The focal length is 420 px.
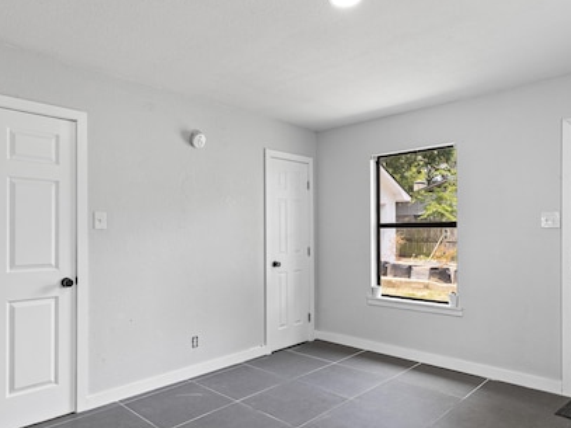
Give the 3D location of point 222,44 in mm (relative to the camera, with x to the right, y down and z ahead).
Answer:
(-411, -1099, 2793)

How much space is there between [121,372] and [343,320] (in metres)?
2.49

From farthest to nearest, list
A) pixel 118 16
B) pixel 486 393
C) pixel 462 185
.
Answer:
pixel 462 185, pixel 486 393, pixel 118 16

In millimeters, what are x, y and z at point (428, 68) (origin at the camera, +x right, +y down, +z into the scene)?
(1059, -1072, 3158)

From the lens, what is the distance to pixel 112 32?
263 cm

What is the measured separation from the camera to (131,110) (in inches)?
133

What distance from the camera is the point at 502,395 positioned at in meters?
3.23

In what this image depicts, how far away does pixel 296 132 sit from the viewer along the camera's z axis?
4.82m

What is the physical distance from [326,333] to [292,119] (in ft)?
8.14

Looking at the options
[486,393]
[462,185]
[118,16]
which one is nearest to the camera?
[118,16]

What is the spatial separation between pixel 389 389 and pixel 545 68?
108 inches

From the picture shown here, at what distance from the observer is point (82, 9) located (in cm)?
236

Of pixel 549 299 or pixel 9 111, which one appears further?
pixel 549 299

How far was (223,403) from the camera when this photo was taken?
309cm

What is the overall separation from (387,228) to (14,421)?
364 centimetres

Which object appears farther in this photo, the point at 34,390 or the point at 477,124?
the point at 477,124

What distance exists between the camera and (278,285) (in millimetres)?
4538

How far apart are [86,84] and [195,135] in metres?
0.93

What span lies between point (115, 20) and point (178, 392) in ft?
8.83

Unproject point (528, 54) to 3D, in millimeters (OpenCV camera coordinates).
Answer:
(1661, -1087, 2925)

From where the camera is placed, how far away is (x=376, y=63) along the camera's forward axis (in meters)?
3.09

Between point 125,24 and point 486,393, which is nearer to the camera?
point 125,24

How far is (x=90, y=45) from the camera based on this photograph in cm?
279
